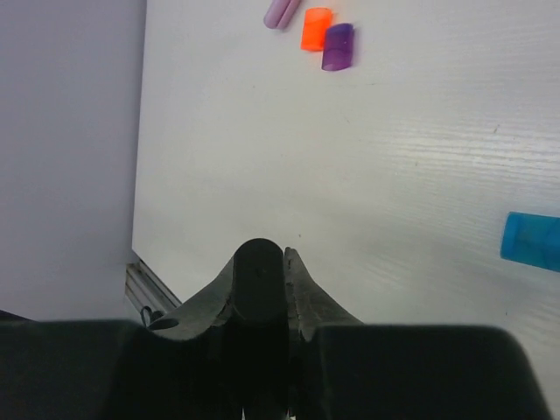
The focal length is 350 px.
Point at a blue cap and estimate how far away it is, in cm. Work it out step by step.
Position in the image: (531, 241)
Edges: (529, 264), (535, 214)
Size in the image = √((535 − 529)² + (264 − 214)²) = 50 px
True size ≈ 2.5 cm
Depth = focal length × true size / size in the image = 350 × 2.5 / 50 = 17.5 cm
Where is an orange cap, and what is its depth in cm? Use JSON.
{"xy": [315, 29], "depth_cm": 29.0}
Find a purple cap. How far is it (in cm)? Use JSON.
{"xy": [338, 46], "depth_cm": 26.9}
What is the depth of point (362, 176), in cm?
26.7
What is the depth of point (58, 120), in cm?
62.1
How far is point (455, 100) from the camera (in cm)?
21.2
